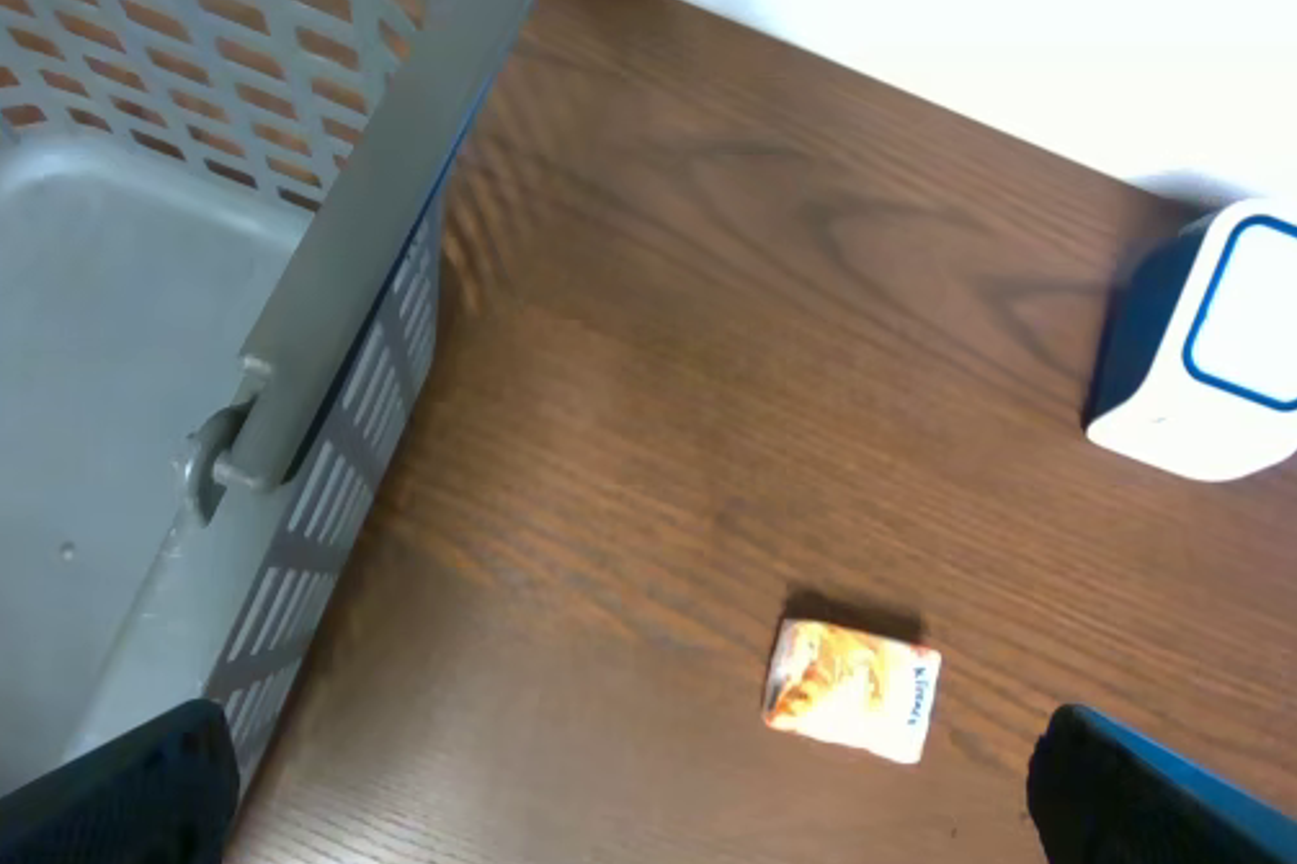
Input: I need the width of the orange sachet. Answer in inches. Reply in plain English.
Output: It's about 2.1 inches across.
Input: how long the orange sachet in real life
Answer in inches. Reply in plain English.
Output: Best guess, 3.0 inches.
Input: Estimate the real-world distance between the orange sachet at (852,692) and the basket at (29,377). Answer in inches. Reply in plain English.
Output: Somewhere around 16.2 inches.
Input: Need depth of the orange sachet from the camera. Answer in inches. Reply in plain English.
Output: I'd estimate 15.3 inches.
